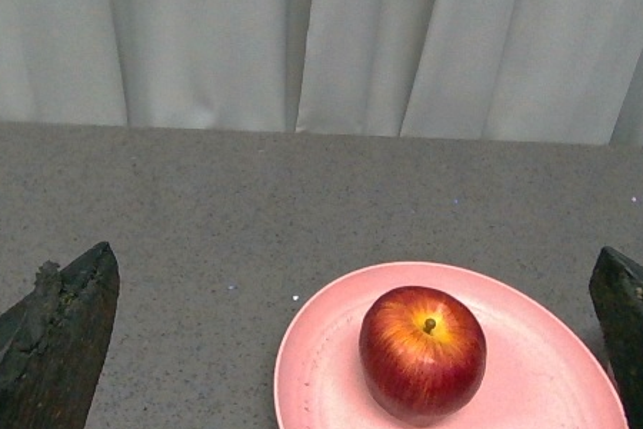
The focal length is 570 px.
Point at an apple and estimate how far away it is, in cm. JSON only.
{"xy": [420, 338], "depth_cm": 34.4}
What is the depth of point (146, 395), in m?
0.385
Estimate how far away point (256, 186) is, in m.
0.591
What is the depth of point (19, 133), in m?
0.649
